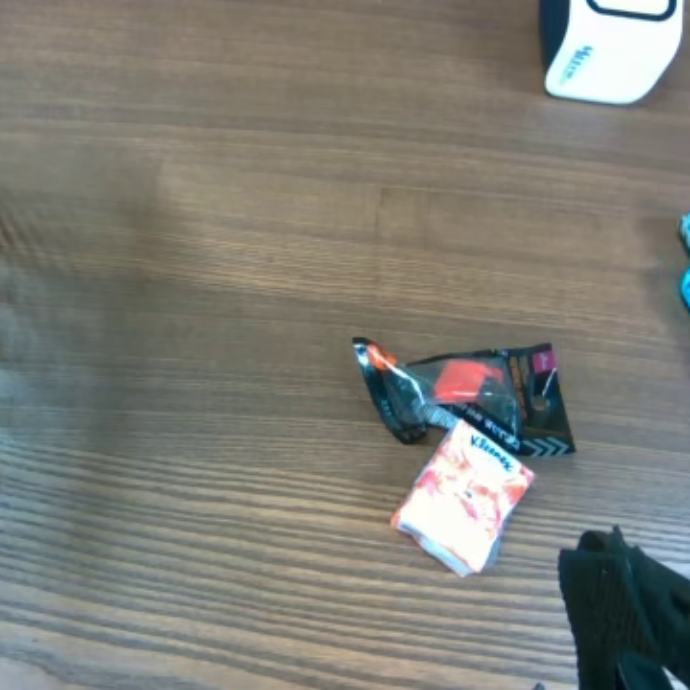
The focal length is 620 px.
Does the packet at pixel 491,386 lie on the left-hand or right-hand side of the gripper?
right
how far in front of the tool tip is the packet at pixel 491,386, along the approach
10.4 in
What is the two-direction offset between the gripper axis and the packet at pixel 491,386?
5.6 in right; 4.7 in down
